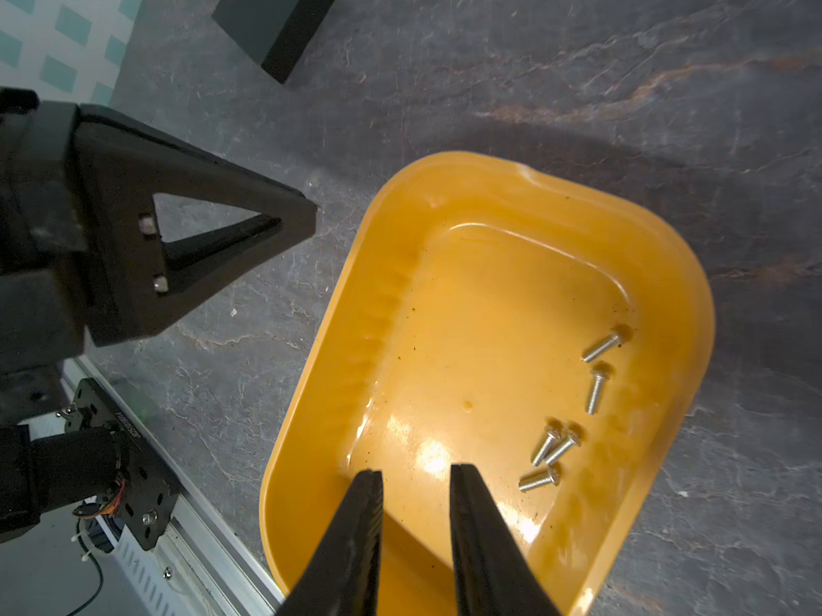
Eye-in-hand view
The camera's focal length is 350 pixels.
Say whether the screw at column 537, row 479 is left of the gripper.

no

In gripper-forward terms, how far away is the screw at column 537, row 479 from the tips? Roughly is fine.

79mm

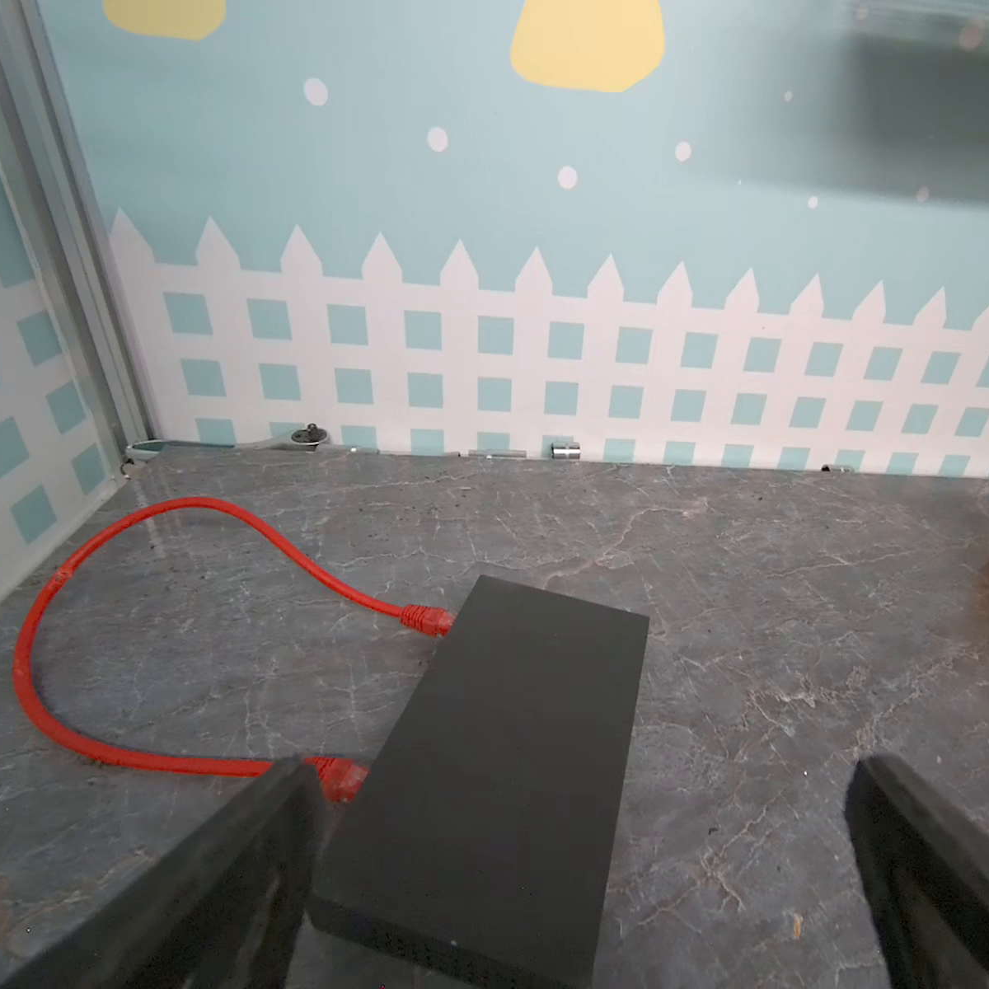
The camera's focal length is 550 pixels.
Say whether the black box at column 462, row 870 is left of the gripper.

yes

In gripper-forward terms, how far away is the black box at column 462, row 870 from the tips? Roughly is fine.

54mm

